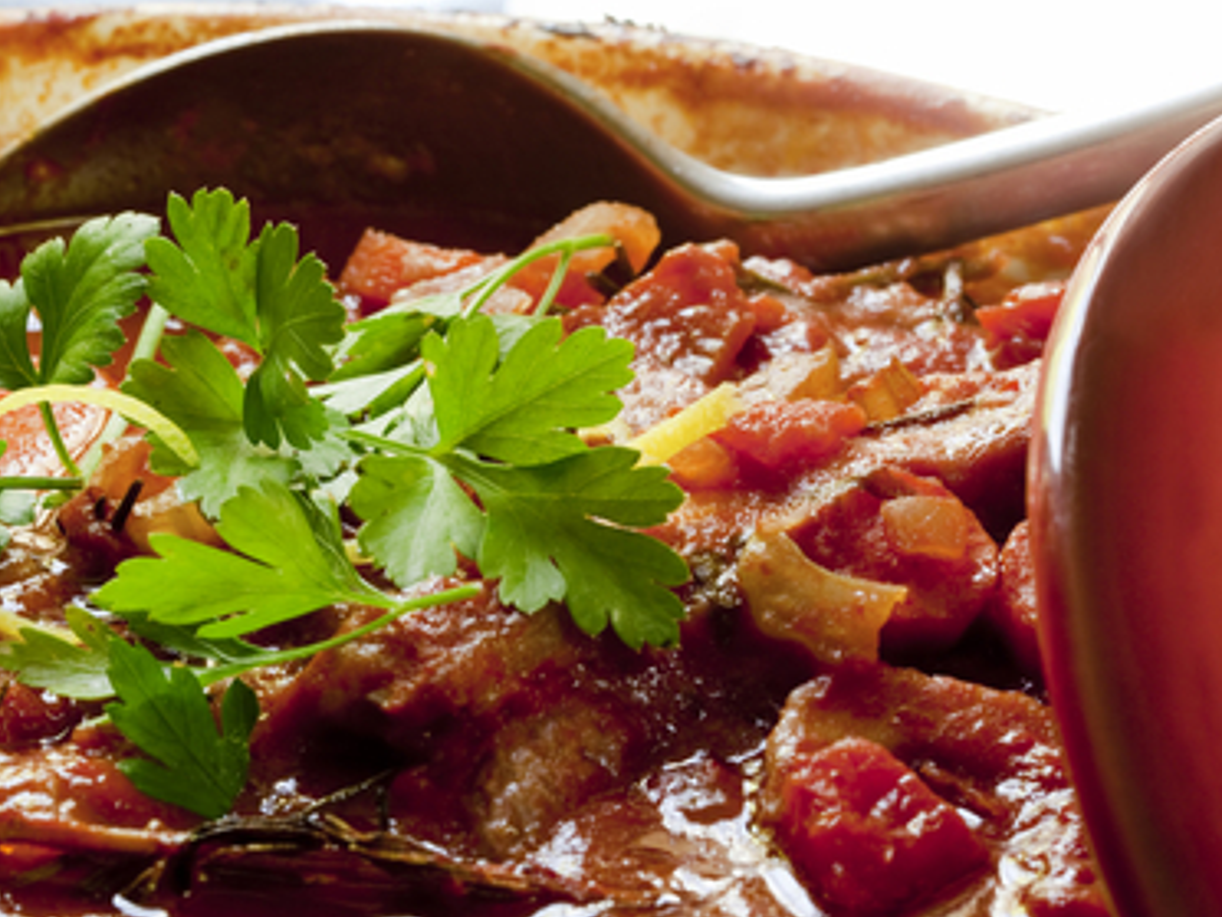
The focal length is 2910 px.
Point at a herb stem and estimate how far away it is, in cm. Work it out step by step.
Position in the image: (343, 635)
Endpoints: (202, 681), (481, 586)
Size in pixels = √((481 − 202)² + (681 − 586)²) = 295 px
True size ≈ 2.5 cm
Distance = focal length × true size ÷ size in pixels = 2910 × 2.5 ÷ 295 = 24.7 cm
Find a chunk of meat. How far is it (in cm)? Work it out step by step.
Position in the image: (487, 718)
Endpoints: (257, 731), (770, 705)
Size in pixels = √((770 − 257)² + (731 − 705)²) = 514 px
True size ≈ 4.5 cm
Distance = focal length × true size ÷ size in pixels = 2910 × 4.5 ÷ 514 = 25.5 cm
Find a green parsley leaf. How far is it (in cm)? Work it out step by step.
Position in the image: (251, 573)
Endpoints: (96, 599), (343, 550)
Size in pixels = √((343 − 96)² + (599 − 550)²) = 252 px
True size ≈ 2.2 cm
Distance = focal length × true size ÷ size in pixels = 2910 × 2.2 ÷ 252 = 25.4 cm
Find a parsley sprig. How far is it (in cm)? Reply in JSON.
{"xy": [248, 445], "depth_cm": 26.1}
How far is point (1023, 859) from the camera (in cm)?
24.2
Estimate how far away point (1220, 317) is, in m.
0.20
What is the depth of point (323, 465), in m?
0.26
